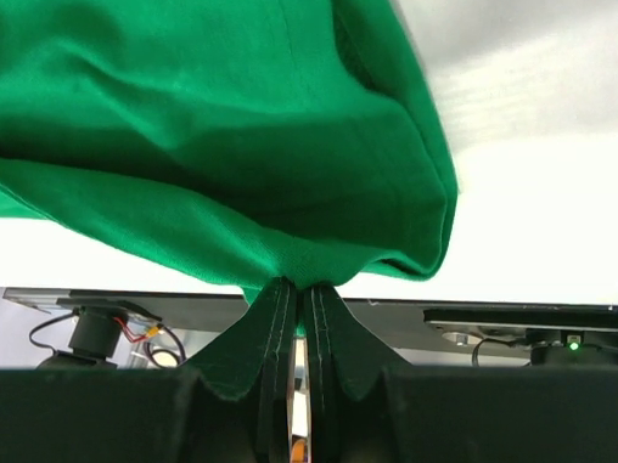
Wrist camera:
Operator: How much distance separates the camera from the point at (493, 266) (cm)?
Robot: 25
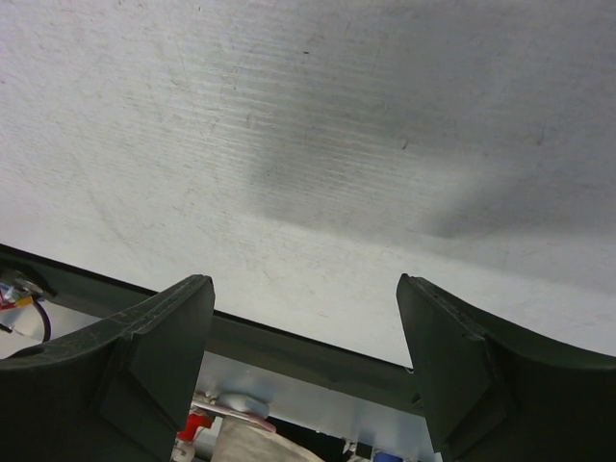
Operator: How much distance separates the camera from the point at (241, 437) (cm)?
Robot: 109
